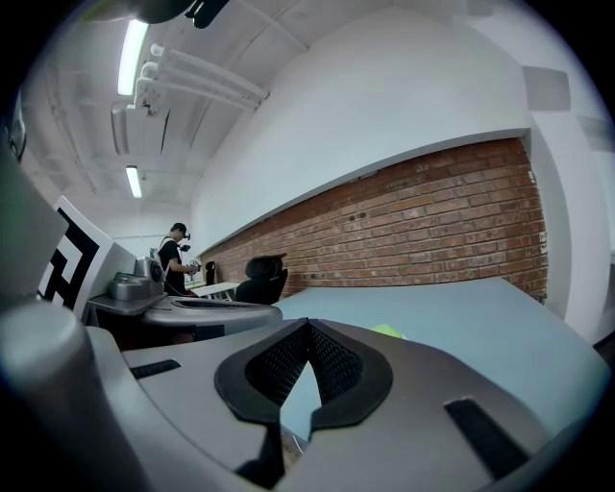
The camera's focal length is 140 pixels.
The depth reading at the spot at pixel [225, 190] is 1.752 meters.
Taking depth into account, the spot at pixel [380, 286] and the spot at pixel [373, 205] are 0.471 meters apart.
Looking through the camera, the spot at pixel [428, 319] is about 0.352 meters away.
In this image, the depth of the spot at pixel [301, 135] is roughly 0.883 meters.
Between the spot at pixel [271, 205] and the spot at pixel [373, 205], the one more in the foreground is the spot at pixel [373, 205].
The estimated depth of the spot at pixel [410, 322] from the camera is 0.372 meters.
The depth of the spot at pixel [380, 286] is 0.771 meters.
